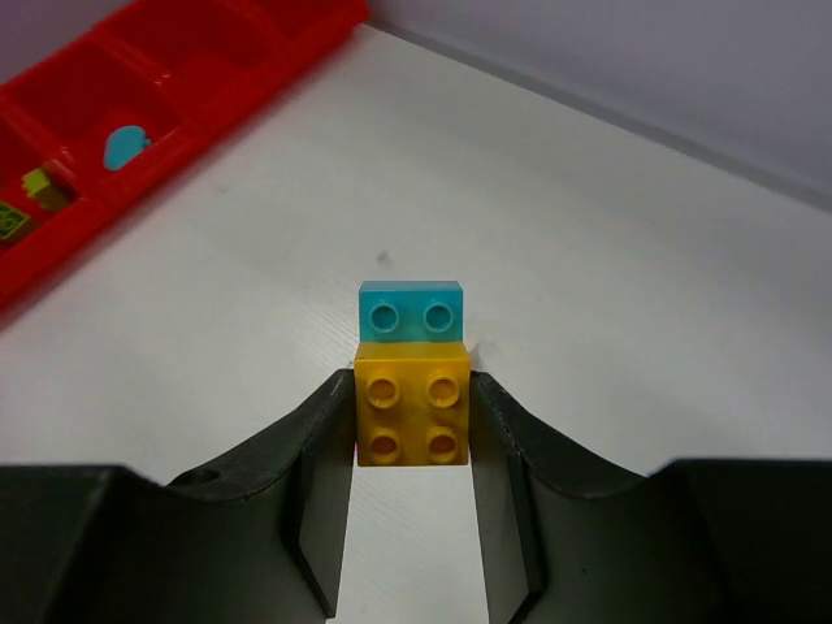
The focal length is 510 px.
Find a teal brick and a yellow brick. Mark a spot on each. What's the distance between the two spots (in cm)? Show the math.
Teal brick: at (412, 313), depth ≈ 15.1 cm
Yellow brick: at (412, 411), depth ≈ 13.8 cm
Gap in the image plane ≈ 2.6 cm
Depth gap = 15.1 - 13.8 = 1.3 cm
Straight-line distance = √(gap in the image plane² + depth gap²) = √(2.6² + 1.3²) = 2.9 cm
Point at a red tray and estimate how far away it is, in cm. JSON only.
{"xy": [196, 137], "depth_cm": 51.7}
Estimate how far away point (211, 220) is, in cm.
50.1
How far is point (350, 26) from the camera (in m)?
0.589
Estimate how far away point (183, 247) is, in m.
0.488
